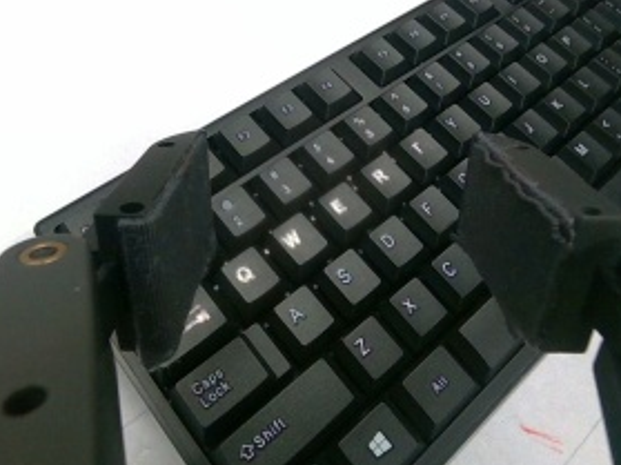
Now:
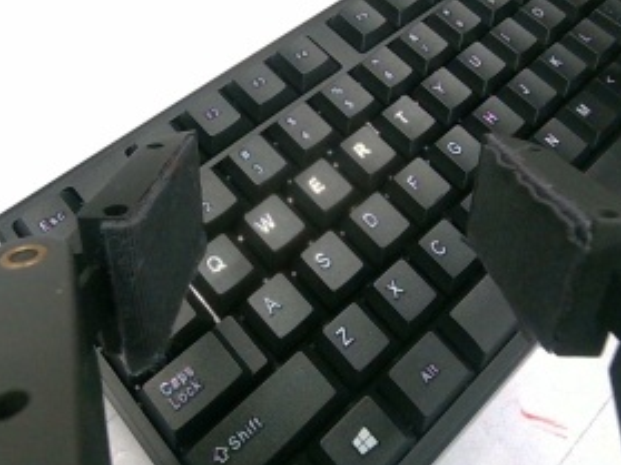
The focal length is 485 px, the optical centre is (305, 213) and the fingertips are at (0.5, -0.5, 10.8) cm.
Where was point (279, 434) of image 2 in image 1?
[300, 435]
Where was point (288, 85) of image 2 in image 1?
[314, 113]
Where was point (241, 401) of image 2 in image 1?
[266, 403]
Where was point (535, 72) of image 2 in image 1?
[538, 113]
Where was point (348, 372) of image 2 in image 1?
[365, 380]
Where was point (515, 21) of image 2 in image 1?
[520, 65]
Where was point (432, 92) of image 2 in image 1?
[445, 126]
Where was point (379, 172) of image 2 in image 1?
[396, 197]
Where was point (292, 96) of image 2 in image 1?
[317, 124]
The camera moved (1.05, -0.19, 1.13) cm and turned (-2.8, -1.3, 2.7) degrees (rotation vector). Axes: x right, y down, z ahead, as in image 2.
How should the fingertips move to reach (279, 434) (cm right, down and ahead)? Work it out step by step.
In image 1: (300, 435)
Lens distortion: small
With the camera's turn undone = (300, 435) rotated by (2.8, 1.3, -2.7) degrees = (321, 407)
Parallax in x = 321 - 279 = 42 px
Pixels from centre = 321 - 305 = 16 px
Depth = (focal length · move right - pixels from centre · move ahead) / parallax = (485 · 1.05 - 16 · 1.13) / 42 = (509.25 - 18.08) / 42 = 491.17 / 42 = 11.7 cm
Right of the camera = (x - centre x) · depth / focal length = (279 - 305) · 11.7 / 485 = -0.6 cm
Down from the camera = (y - centre y) · depth / focal length = (434 - 213) · 11.7 / 485 = 5.3 cm
Offset = (right, down, depth) - fingertips = (-0.6, 5.3, 11.7) - (0.5, -0.5, 10.8) = (-1.1, 5.8, 0.9) cm
Is that point where the fingertips would close? no
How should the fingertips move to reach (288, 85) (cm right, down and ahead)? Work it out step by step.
In image 1: (314, 113)
Lens distortion: small
With the camera's turn undone = (314, 113) rotated by (2.8, 1.3, -2.7) degrees = (320, 87)
Parallax in x = 320 - 288 = 32 px
Pixels from centre = 320 - 305 = 15 px
Depth = (focal length · move right - pixels from centre · move ahead) / parallax = (485 · 1.05 - 15 · 1.13) / 32 = (509.25 - 16.95) / 32 = 492.3 / 32 = 15.4 cm
Right of the camera = (x - centre x) · depth / focal length = (288 - 305) · 15.4 / 485 = -0.5 cm
Down from the camera = (y - centre y) · depth / focal length = (85 - 213) · 15.4 / 485 = -4.1 cm
Offset = (right, down, depth) - fingertips = (-0.5, -4.1, 15.4) - (0.5, -0.5, 10.8) = (-1.0, -3.6, 4.6) cm
Is that point where the fingertips would close? no
